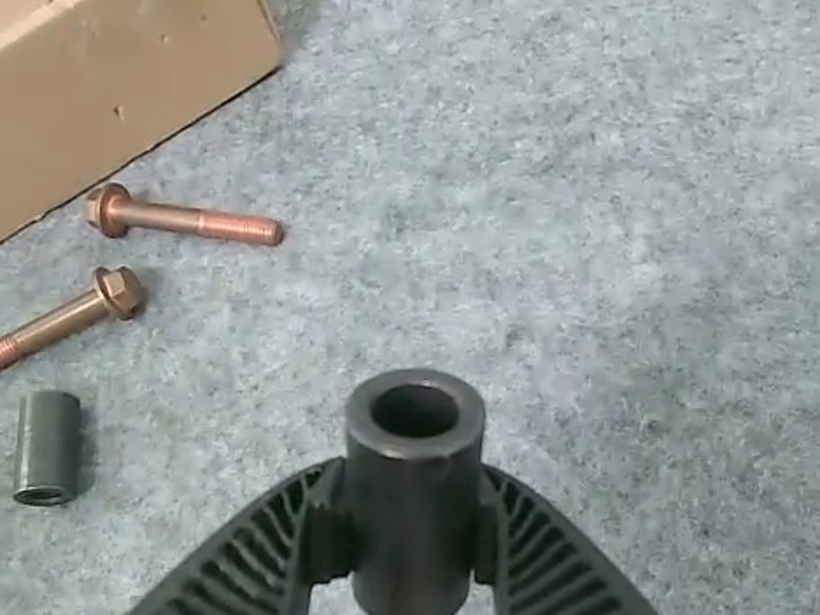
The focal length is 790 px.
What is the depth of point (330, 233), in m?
0.29
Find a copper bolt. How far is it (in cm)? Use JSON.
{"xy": [113, 211], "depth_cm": 29.5}
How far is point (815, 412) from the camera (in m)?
0.23
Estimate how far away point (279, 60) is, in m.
0.33
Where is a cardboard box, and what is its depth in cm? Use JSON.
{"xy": [35, 70], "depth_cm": 27.2}
